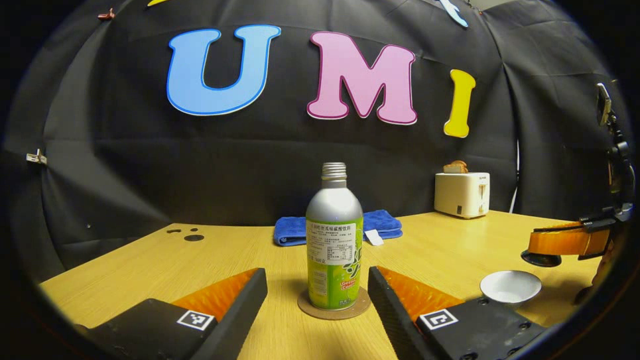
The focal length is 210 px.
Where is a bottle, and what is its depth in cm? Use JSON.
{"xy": [333, 211], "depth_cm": 20.4}
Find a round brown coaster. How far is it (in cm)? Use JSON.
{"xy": [363, 300], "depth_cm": 23.2}
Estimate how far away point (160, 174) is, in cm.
50.2
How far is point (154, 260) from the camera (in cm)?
30.4
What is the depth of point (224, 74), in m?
0.472
